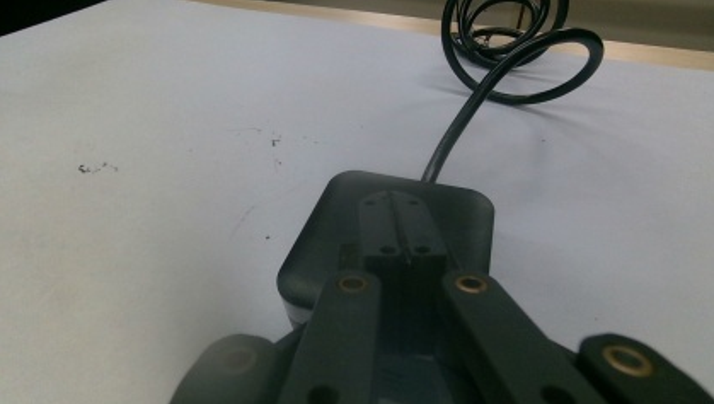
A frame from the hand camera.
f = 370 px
Less than 0.5 meters from the camera: is that where point x=706, y=138 is? Answer in JSON.
=> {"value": true}
camera to point x=254, y=295 distance pls
Give it in m. Answer in JSON.
=> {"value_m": 0.172}
From the camera's point of view, is point x=360, y=302 or point x=183, y=328 farther away? Answer in JSON.
=> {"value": "point x=183, y=328"}
Along the viewing direction, how far away is point x=401, y=142? Give it in m. Answer in JSON.
=> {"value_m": 0.249}
Does the gap between the lens and point x=63, y=251 exceed 0.1 meters? Answer in JSON.
=> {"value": true}
